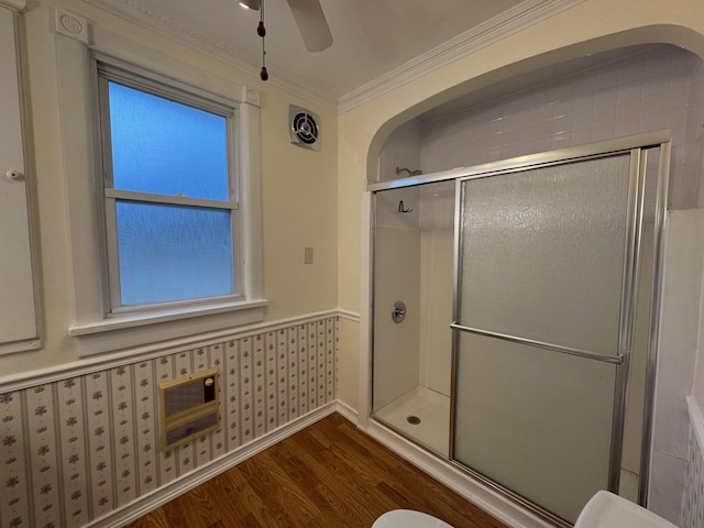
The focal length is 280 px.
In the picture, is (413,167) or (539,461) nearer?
(539,461)

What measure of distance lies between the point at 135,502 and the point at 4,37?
2.00 m

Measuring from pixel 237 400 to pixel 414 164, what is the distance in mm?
2220

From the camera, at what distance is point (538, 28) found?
1.27m

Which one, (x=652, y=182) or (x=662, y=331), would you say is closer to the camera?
(x=662, y=331)

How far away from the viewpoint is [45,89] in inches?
43.8

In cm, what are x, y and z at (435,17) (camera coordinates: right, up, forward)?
(39, 117, 135)

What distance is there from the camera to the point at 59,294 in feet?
3.86

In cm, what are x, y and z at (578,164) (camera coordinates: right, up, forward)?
(93, 41, 117)

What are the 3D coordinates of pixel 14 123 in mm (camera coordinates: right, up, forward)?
(-1237, 515, 1042)

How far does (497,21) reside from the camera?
133 cm

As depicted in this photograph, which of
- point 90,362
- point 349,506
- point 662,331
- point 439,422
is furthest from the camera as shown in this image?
point 439,422

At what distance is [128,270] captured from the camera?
4.56ft

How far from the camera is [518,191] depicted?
4.41ft

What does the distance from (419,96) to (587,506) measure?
1.90 metres

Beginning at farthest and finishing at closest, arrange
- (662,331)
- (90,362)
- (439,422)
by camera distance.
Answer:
1. (439,422)
2. (90,362)
3. (662,331)

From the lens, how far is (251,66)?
5.46 feet

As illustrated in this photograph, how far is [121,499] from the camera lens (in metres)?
1.34

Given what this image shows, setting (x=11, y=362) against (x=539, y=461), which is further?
(x=539, y=461)

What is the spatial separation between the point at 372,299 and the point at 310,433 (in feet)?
3.42

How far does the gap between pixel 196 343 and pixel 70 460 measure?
63 cm

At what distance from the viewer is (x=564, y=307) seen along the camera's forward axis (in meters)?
1.25

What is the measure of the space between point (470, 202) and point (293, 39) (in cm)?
127
